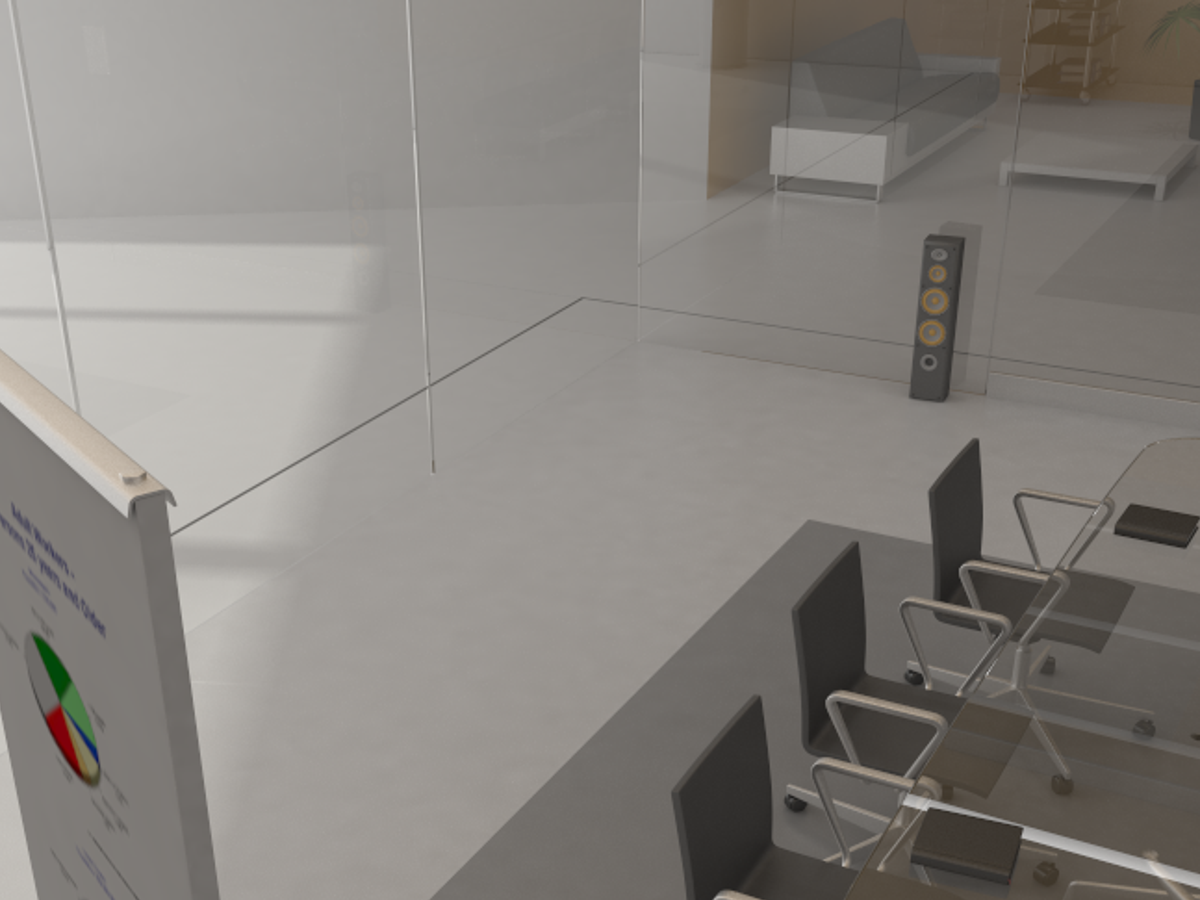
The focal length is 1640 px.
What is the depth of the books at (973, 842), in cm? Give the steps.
Opposite edges: (916, 836), (1017, 857)
Actual span ≈ 19.8 cm
Span in the image = sqrt((1017 - 916)^2 + (857 - 836)^2) = 103 px
Distance = focal length * actual span / span in the image = 1640 * 19.8 / 103 = 315.3 cm
